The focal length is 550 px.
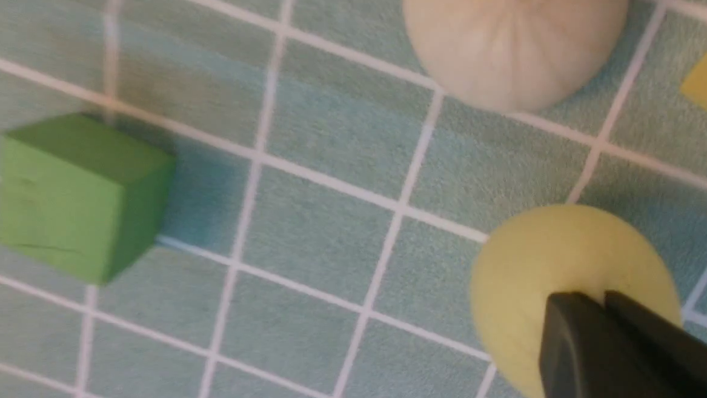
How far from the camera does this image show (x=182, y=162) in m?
0.179

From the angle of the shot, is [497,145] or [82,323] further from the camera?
[82,323]

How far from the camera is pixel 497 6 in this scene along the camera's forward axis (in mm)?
115

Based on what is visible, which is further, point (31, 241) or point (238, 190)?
point (238, 190)

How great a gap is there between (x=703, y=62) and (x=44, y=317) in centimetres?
23.2

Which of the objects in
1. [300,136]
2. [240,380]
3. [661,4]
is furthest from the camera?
[240,380]

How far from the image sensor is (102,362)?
21.3cm

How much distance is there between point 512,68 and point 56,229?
0.129 m

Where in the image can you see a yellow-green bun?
(526, 276)

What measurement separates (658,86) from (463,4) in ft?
0.230

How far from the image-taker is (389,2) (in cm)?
15.2

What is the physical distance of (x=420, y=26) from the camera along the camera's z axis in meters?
0.124

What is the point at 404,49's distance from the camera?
156 millimetres

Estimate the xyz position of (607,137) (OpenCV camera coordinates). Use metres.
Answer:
(0.072, -0.018, 0.156)

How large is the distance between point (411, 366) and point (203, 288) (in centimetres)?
7.8

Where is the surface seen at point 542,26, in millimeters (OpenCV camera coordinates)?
(41, -38, 119)

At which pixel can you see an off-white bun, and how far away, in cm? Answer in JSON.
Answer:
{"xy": [514, 34], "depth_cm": 11.9}

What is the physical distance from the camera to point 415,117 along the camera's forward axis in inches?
6.39

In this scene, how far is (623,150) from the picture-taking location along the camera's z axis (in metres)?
0.156
